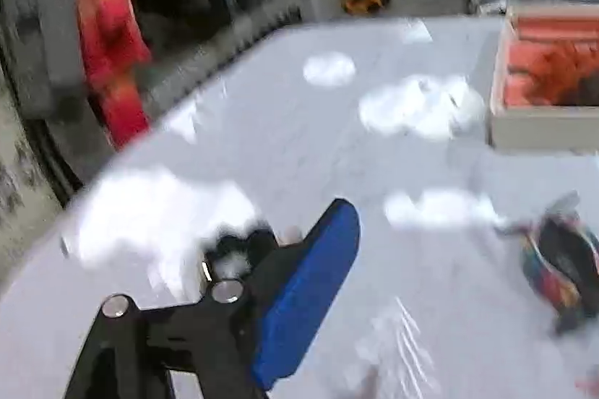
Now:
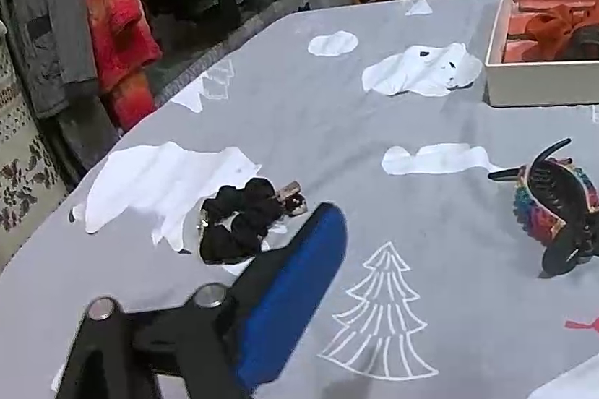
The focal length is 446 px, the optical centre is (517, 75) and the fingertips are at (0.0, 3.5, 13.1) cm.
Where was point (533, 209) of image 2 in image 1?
[543, 272]
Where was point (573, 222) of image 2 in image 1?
[585, 288]
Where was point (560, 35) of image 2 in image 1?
[564, 76]
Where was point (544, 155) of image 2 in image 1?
[551, 210]
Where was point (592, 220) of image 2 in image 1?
out of view
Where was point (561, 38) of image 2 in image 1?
[566, 79]
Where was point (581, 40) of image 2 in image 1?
[588, 86]
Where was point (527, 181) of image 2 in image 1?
[538, 243]
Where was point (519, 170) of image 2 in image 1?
[527, 228]
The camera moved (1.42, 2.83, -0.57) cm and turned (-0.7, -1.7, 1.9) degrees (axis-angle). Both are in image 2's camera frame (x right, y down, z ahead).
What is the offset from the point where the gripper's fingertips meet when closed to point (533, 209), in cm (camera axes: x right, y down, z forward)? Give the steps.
In image 1: (543, 272)
Lens distortion: too large to triangulate
Depth by eye ≈ 20.9 cm
Right of the camera ≈ 0.7 cm
Down from the camera ≈ 6.5 cm
From the fingertips = (right, down, depth) − fingertips = (0.7, 6.5, 20.9) − (0.0, 3.5, 13.1) = (0.7, 3.0, 7.8) cm
If I closed now, would that point be between the fingertips? no
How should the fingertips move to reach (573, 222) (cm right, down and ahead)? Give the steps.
In image 1: (585, 288)
Lens distortion: too large to triangulate
Depth by eye ≈ 19.2 cm
Right of the camera ≈ 2.5 cm
Down from the camera ≈ 6.6 cm
From the fingertips = (right, down, depth) − fingertips = (2.5, 6.6, 19.2) − (0.0, 3.5, 13.1) = (2.5, 3.1, 6.1) cm
If I closed now, would that point be between the fingertips? no
